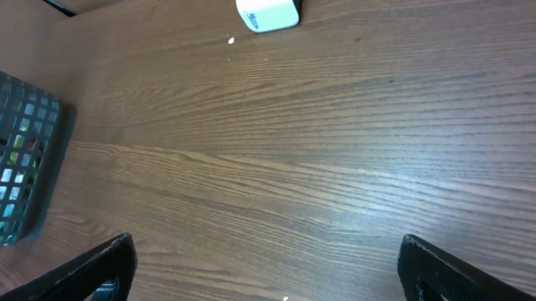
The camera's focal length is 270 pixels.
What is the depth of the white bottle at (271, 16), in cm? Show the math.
True size ≈ 9.0 cm
Opposite edges: (241, 16), (299, 16)
Size in the image = 299 - 241 = 58 px
Distance from the camera = focal length × true size / size in the image = 270 × 9.0 / 58 = 41.9 cm
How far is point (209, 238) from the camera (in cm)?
40.9
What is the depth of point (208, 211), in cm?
42.1
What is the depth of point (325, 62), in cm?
38.8
